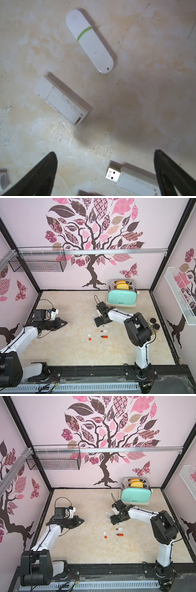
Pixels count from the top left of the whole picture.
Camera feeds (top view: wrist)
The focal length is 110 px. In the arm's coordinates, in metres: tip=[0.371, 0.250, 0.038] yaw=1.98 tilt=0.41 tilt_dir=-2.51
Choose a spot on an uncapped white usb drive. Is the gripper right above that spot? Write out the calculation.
Uncapped white usb drive: at (135, 181)
Where the gripper would land: (107, 144)
Offset right in the image ≈ 0.029 m
Offset up in the image ≈ -0.031 m
Image right, in the arm's axes = (cos(yaw), sin(yaw)) = (cos(1.98), sin(1.98)) = (-0.398, 0.917)
Image up, in the arm's axes = (-sin(yaw), cos(yaw)) = (-0.917, -0.398)
Move = offset right * image right + offset up * image up = 0.029 * (-0.398, 0.917) + (-0.031) * (-0.917, -0.398) = (0.017, 0.039) m
Goal = tip + move = (0.371, 0.250) + (0.017, 0.039) = (0.388, 0.289) m
Length of the move = sqrt(0.017^2 + 0.039^2) = 0.043 m
Lined up (within 0.02 m)? 0.043 >= 0.02, so no
